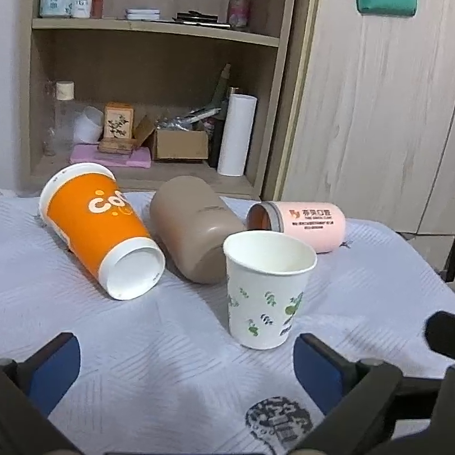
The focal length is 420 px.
<question>From the camera's view, a person staring at the pink tumbler @ (304, 226) hears 'look at the brown tumbler @ (194, 234)'. Which way do they turn, right or left?</question>
<answer>Left.</answer>
<question>Does the pink tumbler @ (304, 226) lie within pixel columns 0 to width / 2?</question>
<answer>No.</answer>
<question>If x runs from the photo's left edge rightward, is the white paper cup @ (265, 290)'s x minus the orange paper cup @ (99, 229)'s x positive?</question>
<answer>Yes.</answer>
<question>Sliding the brown tumbler @ (194, 234) straight sideways in the image until it meets the white paper cup @ (265, 290), which direction would it travel: left or right?</question>
<answer>Right.</answer>
